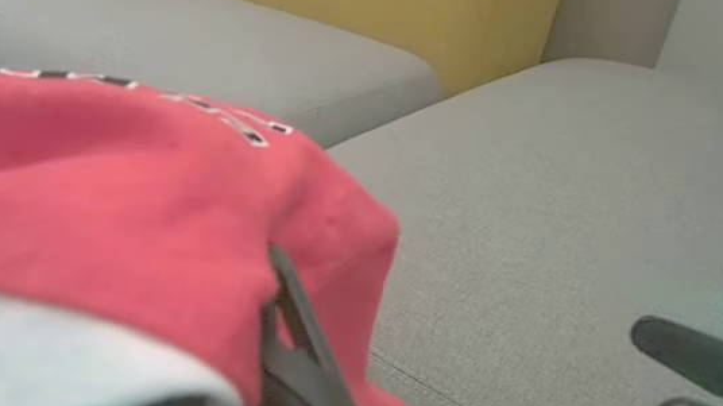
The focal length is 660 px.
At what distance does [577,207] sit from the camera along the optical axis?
70.6 centimetres

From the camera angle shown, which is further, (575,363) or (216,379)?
(575,363)

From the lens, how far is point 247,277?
0.278 ft

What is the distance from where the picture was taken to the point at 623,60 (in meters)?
1.423

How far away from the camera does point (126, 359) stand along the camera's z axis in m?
0.071

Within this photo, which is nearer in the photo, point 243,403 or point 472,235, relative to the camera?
point 243,403

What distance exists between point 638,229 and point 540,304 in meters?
0.199

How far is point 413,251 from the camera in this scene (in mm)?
589

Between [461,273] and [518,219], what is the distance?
12.2 cm

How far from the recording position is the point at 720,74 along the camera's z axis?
4.909 feet

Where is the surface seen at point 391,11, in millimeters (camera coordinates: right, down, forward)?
(58, -392, 1366)

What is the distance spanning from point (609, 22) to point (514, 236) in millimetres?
947

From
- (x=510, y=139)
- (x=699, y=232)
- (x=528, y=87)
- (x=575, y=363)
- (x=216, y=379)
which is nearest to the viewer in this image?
(x=216, y=379)

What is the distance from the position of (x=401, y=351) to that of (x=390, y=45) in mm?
983

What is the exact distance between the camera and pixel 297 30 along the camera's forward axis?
1261 mm

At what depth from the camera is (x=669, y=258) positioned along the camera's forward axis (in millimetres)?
650

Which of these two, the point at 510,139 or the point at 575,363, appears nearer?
the point at 575,363

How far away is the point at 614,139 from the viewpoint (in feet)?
3.005

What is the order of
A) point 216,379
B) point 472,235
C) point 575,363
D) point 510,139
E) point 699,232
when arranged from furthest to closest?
1. point 510,139
2. point 699,232
3. point 472,235
4. point 575,363
5. point 216,379

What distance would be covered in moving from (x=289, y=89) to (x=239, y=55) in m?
0.141

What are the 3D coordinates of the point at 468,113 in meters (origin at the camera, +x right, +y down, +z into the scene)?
(0.141, -0.122, 0.933)

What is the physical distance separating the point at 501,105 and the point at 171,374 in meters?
0.950

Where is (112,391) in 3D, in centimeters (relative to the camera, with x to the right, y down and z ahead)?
(-2.7, 2.1, 6.9)
